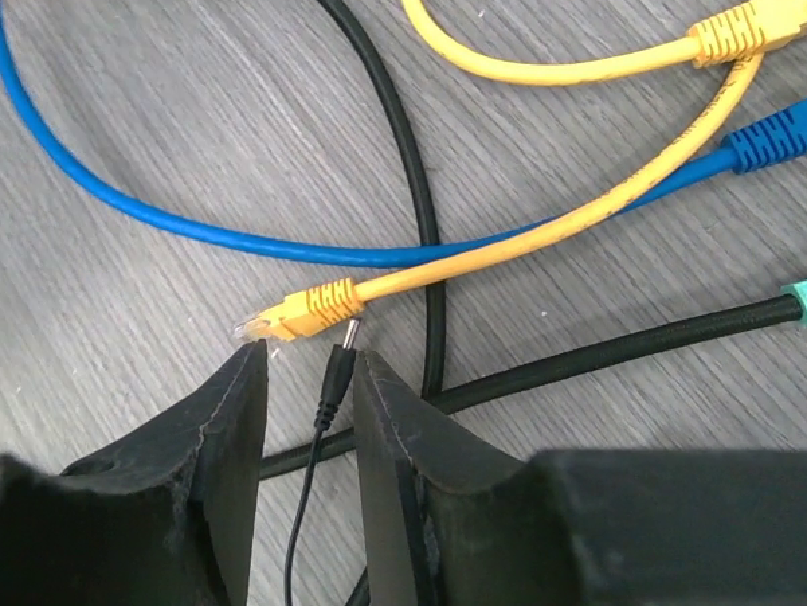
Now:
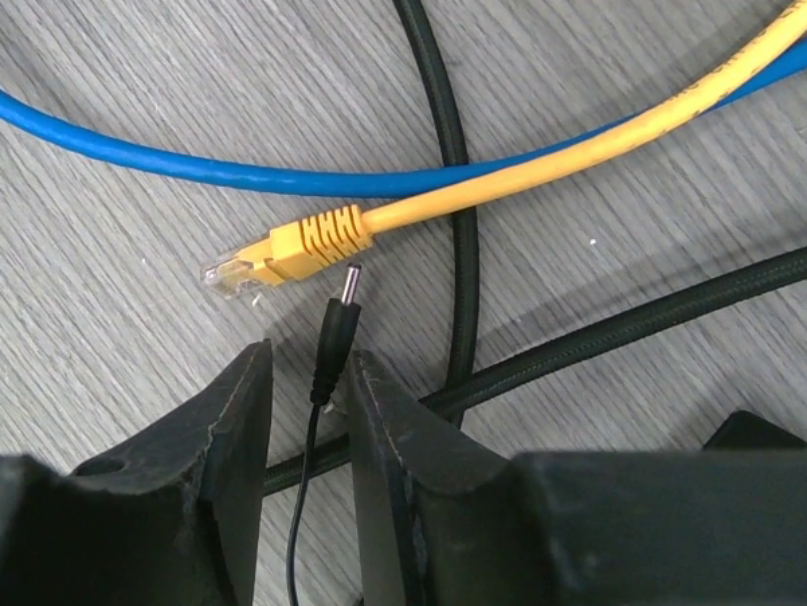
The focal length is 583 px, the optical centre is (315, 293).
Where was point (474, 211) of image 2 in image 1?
[444, 286]
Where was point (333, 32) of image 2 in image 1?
[341, 151]
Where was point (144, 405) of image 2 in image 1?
hidden
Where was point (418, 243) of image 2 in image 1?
[403, 311]
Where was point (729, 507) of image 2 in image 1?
on the gripper
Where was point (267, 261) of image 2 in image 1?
[281, 319]
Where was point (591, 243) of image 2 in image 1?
[542, 315]
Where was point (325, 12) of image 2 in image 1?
[336, 136]
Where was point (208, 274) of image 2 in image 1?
[237, 329]
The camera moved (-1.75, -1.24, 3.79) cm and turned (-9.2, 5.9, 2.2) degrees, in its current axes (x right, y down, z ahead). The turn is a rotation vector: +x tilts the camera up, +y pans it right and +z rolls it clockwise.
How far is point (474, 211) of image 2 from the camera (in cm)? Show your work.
Match in image 1: (444, 286)
Lens distortion: small
Corrected for the turn = (444, 286) rotated by (9.2, -5.9, -2.2) degrees = (381, 188)
Disparity in x = 381 − 474 = -93 px
Pixels from centre = 381 − 315 = 66 px
Depth = (focal length × move right − pixels from centre × move ahead) / disparity = (583 × (-1.75) − 66 × 3.79) / (-93) = (-1020.25 − 250.14) / (-93) = -1270.39 / (-93) = 13.7 cm
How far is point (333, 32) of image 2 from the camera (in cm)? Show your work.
Match in image 1: (341, 151)
Lens distortion: small
Corrected for the turn = (341, 151) rotated by (9.2, -5.9, -2.2) degrees = (273, 47)
Disparity in x = 273 − 333 = -60 px
Pixels from centre = 273 − 315 = -42 px
Depth = (focal length × move right − pixels from centre × move ahead) / disparity = (583 × (-1.75) − (-42) × 3.79) / (-60) = (-1020.25 − (-159.18)) / (-60) = -861.07 / (-60) = 14.4 cm
